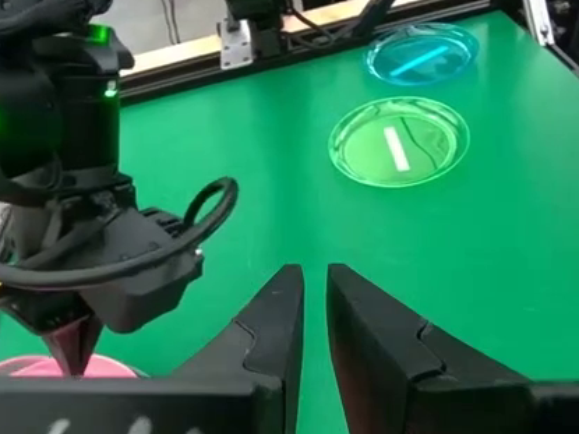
Question: I want the one farther from the camera, the spot at pixel <244, 172> or the spot at pixel <477, 318>.
[A] the spot at pixel <244, 172> [B] the spot at pixel <477, 318>
Answer: [A] the spot at pixel <244, 172>

Question: I want the one farther from the camera, the spot at pixel <349, 313> or the spot at pixel <70, 115>.
[A] the spot at pixel <70, 115> [B] the spot at pixel <349, 313>
Answer: [A] the spot at pixel <70, 115>

Question: I want the one farther from the camera, the spot at pixel <180, 290> or the spot at pixel <24, 422>.
[A] the spot at pixel <180, 290> [B] the spot at pixel <24, 422>
Answer: [A] the spot at pixel <180, 290>

Question: What's the straight distance from the spot at pixel <155, 25> over to the spot at pixel <349, 313>?
[A] 7940 mm [B] 3654 mm [C] 1681 mm
Answer: [B] 3654 mm

Question: Tell me the distance from the camera to the spot at pixel <155, 25>.
[A] 3290 mm [B] 2012 mm
Answer: [A] 3290 mm

Question: Please give distance of the spot at pixel <477, 318> from the spot at pixel <24, 422>.
[A] 759 mm [B] 393 mm
Answer: [B] 393 mm

